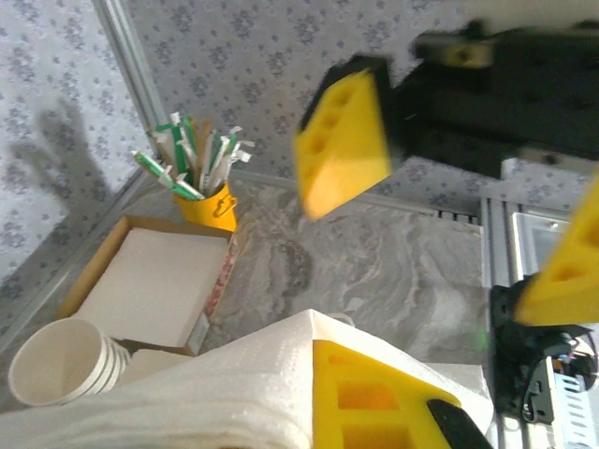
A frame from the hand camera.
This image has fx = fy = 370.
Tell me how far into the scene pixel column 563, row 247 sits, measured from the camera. Its depth is about 9.9 centimeters.
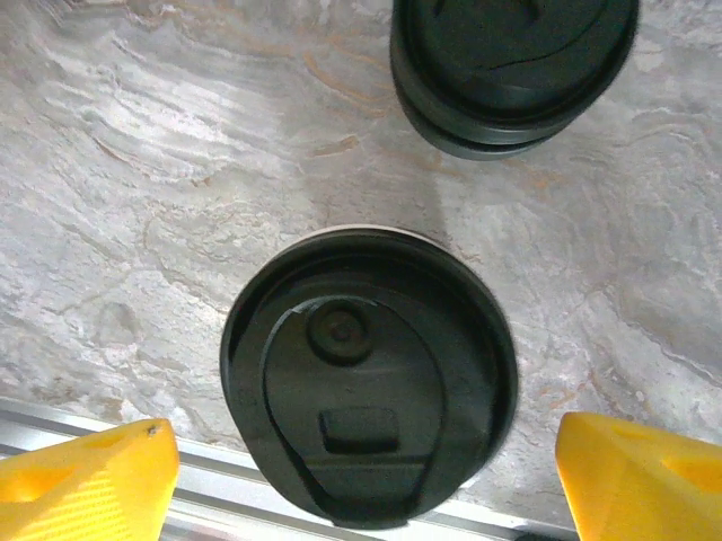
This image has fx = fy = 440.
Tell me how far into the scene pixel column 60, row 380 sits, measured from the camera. Its depth is about 30.0 centimeters.
